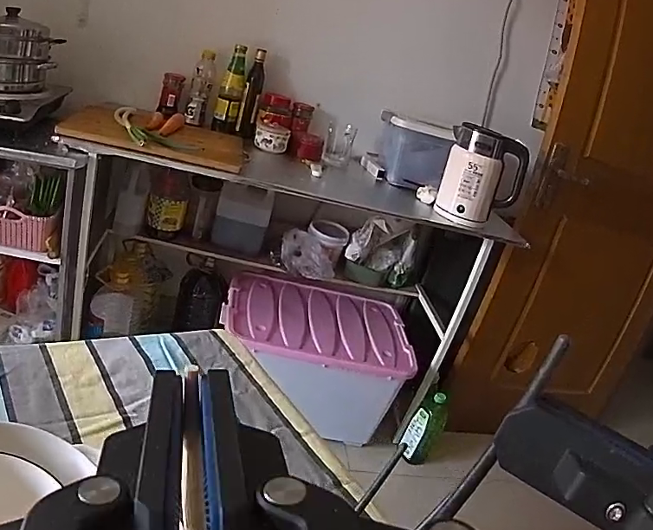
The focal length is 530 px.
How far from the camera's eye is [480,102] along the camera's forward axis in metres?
1.651

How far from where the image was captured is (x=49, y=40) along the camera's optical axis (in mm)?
1135

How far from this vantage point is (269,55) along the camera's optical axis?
1486 millimetres

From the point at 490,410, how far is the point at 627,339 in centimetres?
59.3

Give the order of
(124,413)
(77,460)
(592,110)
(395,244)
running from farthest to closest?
(395,244) > (592,110) > (124,413) > (77,460)

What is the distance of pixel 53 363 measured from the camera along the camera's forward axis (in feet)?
1.559

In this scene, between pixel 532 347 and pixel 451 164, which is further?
pixel 532 347

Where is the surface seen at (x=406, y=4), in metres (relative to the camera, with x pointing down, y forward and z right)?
(-0.777, 1.482, 0.280)

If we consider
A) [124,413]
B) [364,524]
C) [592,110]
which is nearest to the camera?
[364,524]

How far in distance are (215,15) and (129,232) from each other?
0.696 m

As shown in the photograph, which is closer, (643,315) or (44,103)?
(44,103)

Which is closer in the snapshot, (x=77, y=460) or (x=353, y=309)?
(x=77, y=460)

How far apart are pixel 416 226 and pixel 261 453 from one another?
1.576m

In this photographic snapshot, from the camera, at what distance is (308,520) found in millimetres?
75

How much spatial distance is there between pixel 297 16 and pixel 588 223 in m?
1.061

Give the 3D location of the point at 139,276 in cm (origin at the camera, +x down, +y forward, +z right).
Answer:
(3.7, 149.6, -54.8)

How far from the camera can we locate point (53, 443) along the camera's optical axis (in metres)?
0.301

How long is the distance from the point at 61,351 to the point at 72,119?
0.855 m

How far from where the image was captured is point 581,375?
1769 mm

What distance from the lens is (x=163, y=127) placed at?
123.3 centimetres

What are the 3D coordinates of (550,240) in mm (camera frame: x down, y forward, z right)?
(-65, 1469, 666)

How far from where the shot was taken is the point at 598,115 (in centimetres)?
132.7

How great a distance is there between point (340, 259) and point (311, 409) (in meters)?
0.467
